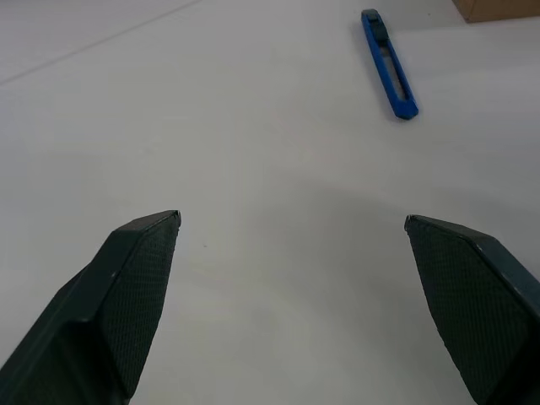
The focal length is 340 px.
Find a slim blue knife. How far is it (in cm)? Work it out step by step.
Pixel: (386, 62)
Edge pixels: (377, 68), (398, 60)
Size in the image = √((398 - 377)² + (68 - 60)²) = 22 px
Real size ≈ 1.6 cm
Distance = focal length × real size / size in the image = 340 × 1.6 / 22 = 24.7 cm
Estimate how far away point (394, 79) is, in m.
0.238
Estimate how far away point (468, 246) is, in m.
0.071
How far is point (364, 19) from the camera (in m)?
0.278
